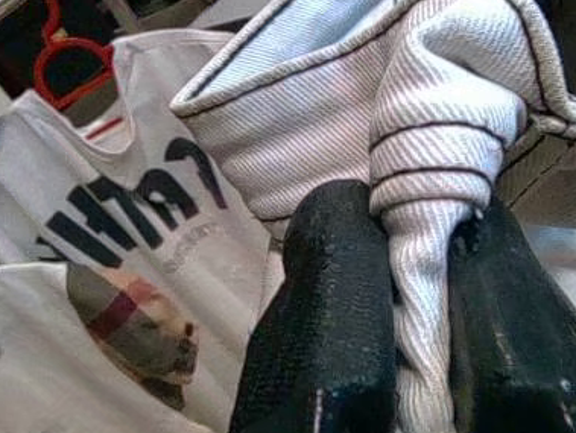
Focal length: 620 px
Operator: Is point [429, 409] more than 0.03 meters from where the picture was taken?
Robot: Yep
